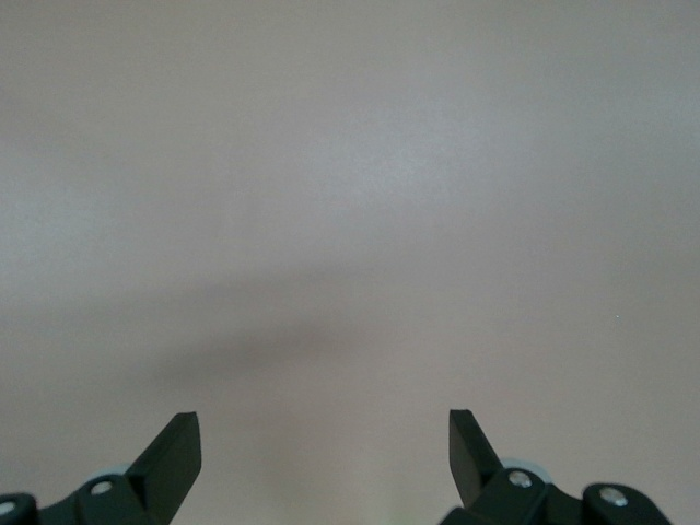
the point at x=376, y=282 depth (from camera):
638 mm
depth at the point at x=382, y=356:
648 mm
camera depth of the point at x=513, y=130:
619 mm
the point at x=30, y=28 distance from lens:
597 mm
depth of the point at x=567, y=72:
612 mm
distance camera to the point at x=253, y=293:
638 mm
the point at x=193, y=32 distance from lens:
601 mm
